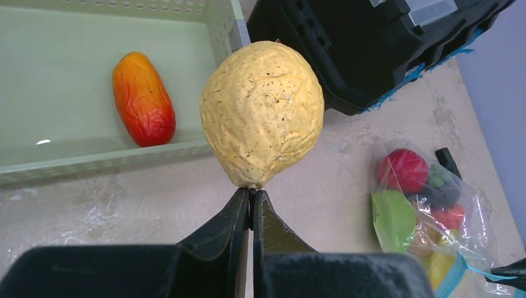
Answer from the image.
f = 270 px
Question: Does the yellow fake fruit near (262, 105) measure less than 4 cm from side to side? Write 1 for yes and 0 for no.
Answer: 0

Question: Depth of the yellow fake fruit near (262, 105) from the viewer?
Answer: 13.2 cm

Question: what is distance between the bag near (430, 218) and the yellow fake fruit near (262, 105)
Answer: 35.1 cm

